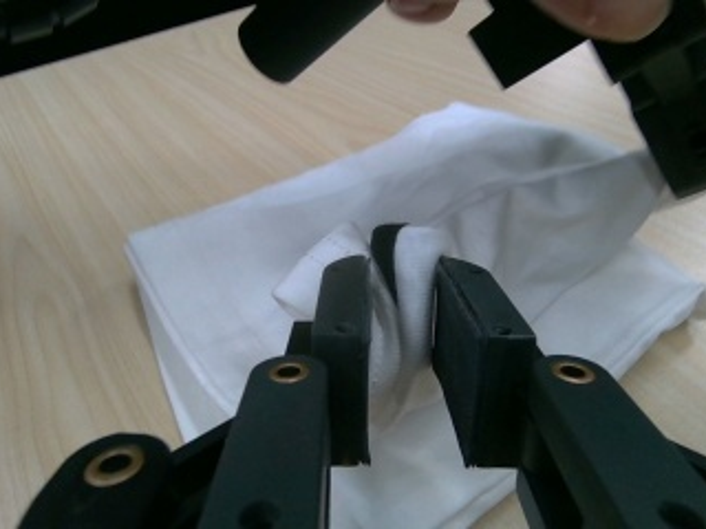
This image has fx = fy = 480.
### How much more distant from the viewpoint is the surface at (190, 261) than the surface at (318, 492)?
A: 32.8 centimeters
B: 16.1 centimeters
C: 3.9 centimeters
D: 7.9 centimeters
B

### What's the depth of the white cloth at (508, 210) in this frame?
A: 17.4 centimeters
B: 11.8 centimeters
A

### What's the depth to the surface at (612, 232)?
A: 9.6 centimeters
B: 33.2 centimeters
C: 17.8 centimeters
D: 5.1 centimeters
C

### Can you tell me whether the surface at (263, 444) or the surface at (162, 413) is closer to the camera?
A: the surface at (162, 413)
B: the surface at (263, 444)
B

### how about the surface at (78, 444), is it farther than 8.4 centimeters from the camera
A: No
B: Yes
B

